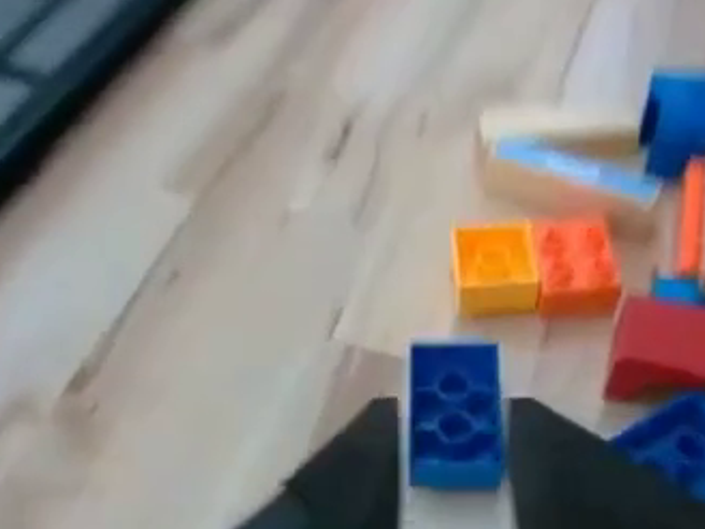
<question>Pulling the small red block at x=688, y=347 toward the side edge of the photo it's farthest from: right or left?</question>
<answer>Left</answer>
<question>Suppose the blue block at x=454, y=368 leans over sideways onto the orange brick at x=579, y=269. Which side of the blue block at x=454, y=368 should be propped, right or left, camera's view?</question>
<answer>Right</answer>
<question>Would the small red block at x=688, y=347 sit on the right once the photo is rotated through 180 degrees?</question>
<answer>No</answer>
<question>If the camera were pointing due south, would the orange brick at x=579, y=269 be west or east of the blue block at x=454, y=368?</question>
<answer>West</answer>
